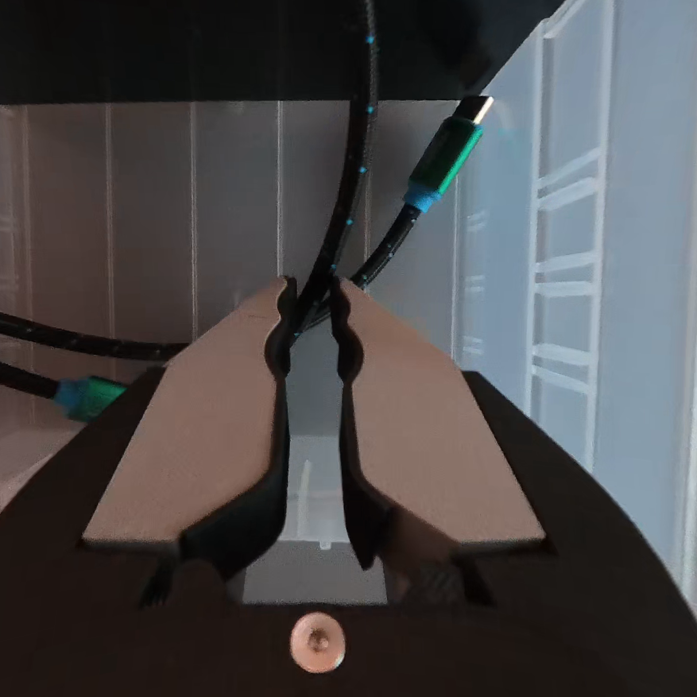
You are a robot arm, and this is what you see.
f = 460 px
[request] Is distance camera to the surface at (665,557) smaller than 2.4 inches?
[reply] Nope.
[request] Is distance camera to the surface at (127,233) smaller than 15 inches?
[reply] Yep.
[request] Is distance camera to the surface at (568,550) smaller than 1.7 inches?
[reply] Nope.
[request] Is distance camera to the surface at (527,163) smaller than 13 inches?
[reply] Yep.
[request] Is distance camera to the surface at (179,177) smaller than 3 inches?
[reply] Nope.
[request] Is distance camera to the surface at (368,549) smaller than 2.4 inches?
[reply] Nope.
